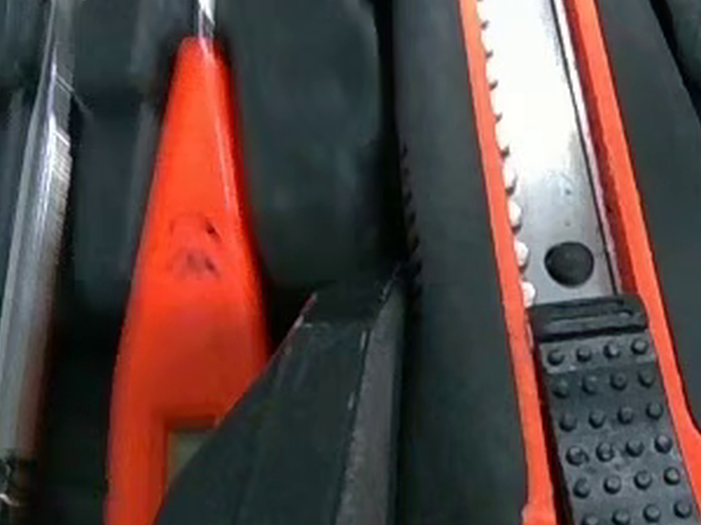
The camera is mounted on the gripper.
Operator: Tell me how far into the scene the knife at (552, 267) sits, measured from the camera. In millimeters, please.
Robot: 102 mm.
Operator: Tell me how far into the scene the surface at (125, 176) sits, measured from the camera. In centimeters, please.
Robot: 10.9 cm.
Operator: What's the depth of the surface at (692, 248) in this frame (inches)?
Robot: 3.8 in.
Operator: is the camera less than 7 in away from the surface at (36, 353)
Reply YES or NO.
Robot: YES.
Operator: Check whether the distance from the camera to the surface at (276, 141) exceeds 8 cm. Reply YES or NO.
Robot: YES.
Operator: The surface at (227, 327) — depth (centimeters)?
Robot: 9.8 cm.
